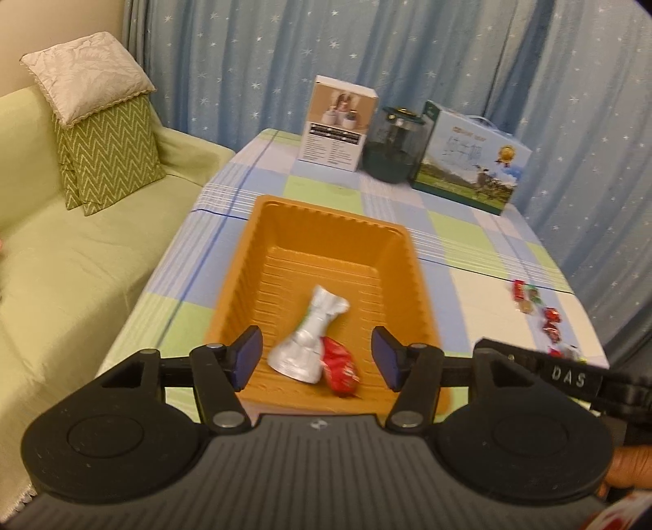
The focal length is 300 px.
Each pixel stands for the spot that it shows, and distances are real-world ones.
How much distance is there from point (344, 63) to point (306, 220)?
0.704m

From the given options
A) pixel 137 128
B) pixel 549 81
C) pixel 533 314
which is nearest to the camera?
pixel 533 314

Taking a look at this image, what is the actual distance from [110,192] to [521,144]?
4.198ft

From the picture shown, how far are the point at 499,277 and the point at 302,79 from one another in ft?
2.781

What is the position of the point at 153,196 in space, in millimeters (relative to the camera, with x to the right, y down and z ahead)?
(-601, -225, 983)

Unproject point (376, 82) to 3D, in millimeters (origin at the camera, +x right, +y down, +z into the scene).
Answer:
(181, -544, 818)

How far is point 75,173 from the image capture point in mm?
790

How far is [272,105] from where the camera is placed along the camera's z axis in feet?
3.261

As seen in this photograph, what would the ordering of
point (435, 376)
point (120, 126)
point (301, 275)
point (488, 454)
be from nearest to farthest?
1. point (488, 454)
2. point (435, 376)
3. point (301, 275)
4. point (120, 126)

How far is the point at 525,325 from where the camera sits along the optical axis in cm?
41.6

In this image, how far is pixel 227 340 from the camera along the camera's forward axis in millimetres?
247

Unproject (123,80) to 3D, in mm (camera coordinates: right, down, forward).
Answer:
(-692, -631, 778)

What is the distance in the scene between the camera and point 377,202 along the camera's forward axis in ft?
1.922

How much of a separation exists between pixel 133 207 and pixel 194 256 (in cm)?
74.9

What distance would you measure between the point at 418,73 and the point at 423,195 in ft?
1.492

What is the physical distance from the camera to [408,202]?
62.1 centimetres

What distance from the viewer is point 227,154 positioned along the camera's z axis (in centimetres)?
104.3

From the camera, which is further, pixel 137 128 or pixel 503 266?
pixel 137 128

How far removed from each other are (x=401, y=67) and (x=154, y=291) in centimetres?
88.7

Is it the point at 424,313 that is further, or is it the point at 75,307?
the point at 75,307

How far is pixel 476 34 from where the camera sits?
566mm

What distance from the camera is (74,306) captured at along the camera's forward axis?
1.959 feet

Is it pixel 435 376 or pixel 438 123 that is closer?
pixel 435 376
